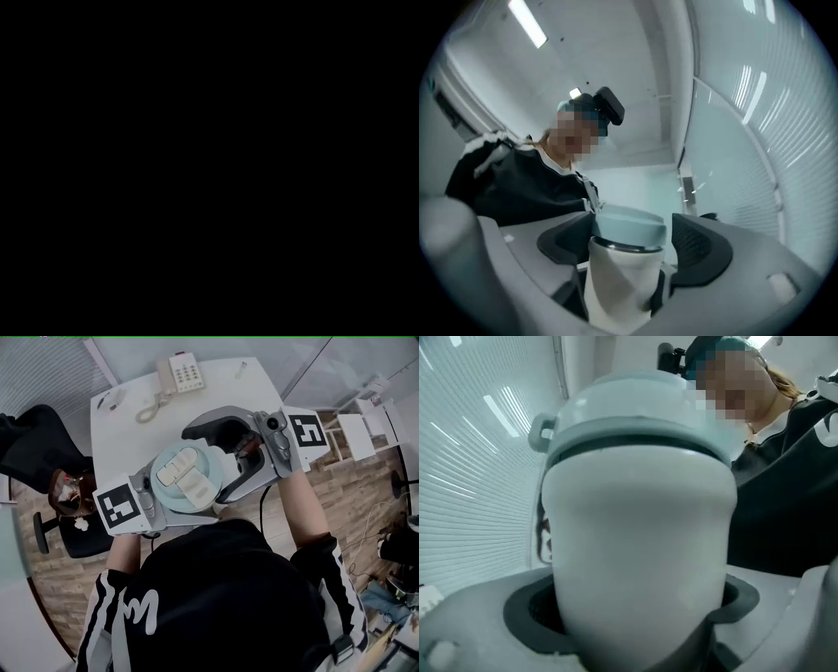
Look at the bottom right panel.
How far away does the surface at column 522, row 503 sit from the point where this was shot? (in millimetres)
Somewhere near 673 mm.
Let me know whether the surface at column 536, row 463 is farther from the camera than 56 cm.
Yes.
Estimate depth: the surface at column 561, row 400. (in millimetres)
903 mm, roughly.
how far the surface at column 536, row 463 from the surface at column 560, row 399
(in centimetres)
It comes to 69.5 cm.
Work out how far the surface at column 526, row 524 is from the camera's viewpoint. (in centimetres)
Approximately 71.1 cm.
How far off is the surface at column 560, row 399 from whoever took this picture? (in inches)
34.7 in, roughly.
